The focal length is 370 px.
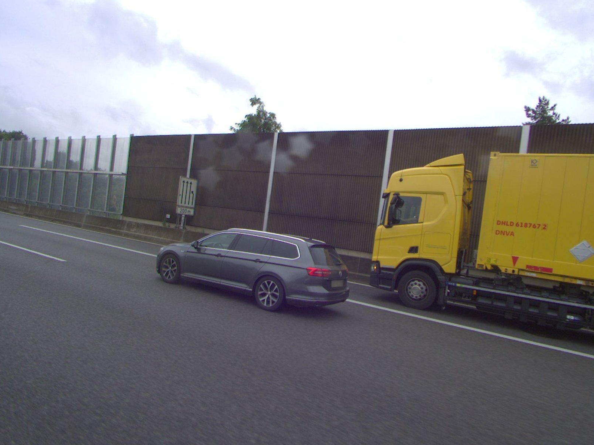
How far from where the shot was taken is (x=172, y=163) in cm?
2268

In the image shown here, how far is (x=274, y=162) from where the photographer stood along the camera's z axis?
18.9 meters

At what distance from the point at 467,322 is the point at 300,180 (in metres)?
11.0

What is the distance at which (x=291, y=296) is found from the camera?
6630 mm

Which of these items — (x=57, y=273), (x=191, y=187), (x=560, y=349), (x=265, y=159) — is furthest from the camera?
(x=191, y=187)

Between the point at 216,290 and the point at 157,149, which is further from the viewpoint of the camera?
the point at 157,149

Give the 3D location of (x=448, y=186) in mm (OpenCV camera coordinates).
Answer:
(3871, -875, 9366)

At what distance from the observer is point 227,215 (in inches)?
795

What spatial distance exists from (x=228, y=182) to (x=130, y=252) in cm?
797

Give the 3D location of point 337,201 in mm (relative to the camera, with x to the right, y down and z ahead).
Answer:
(1871, -923, 16933)

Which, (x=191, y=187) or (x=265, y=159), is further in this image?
(x=191, y=187)

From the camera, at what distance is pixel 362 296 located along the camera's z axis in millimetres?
6181

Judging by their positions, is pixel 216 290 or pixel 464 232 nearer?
pixel 216 290

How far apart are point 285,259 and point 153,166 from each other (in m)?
19.4

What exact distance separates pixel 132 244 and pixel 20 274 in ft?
32.8

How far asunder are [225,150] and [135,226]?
274 inches

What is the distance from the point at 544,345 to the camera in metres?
7.23

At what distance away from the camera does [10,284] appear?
612 cm

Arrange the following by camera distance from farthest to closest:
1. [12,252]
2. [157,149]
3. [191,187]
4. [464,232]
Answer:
[157,149]
[191,187]
[12,252]
[464,232]

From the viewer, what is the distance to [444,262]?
30.3ft

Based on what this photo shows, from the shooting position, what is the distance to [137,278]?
330 inches

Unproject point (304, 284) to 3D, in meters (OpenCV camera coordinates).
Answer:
(0.14, 1.07, 6.57)

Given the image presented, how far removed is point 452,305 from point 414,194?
9.58 feet
